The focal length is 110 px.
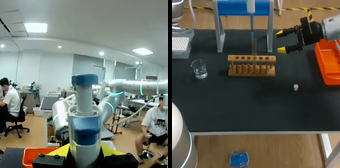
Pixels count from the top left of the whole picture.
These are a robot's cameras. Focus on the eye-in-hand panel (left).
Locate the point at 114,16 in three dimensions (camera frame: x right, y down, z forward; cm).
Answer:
(63.3, -145.6, 206.8)

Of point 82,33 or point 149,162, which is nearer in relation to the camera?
point 149,162

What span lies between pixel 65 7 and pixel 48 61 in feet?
11.574

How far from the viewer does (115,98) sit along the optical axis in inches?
29.35

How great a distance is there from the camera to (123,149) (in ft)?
6.242

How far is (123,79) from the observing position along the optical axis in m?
0.765

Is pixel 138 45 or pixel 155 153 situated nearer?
pixel 155 153

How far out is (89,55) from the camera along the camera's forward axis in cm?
566.9

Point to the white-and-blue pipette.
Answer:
(84, 144)

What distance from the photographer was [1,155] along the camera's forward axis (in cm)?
122.1

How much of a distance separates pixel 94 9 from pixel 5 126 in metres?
3.063

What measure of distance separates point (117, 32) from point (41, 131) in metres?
3.198

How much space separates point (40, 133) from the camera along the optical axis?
2.264 metres

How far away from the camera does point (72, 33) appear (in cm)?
321.6

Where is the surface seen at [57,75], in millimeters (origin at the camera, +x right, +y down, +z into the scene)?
(-1257, -398, 5281)

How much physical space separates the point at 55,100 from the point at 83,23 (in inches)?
77.07

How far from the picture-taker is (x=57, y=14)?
2.134m

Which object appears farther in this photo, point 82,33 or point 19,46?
point 19,46
